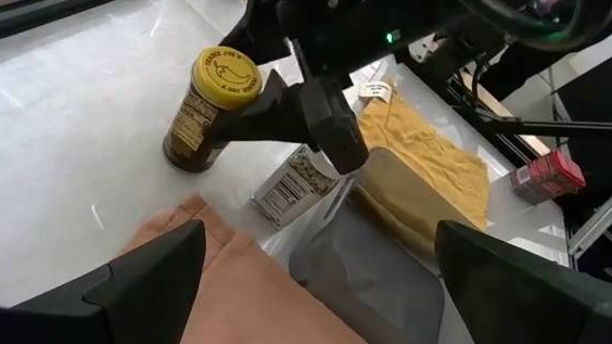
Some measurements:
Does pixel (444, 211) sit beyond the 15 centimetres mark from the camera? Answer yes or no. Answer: Yes
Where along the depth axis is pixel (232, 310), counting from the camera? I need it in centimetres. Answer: 25.9 centimetres
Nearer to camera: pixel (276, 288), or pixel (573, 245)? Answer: Pixel (276, 288)
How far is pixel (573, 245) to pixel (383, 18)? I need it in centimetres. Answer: 62.5 centimetres
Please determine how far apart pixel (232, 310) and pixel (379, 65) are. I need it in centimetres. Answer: 46.8 centimetres
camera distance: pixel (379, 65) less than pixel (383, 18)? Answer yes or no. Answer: No
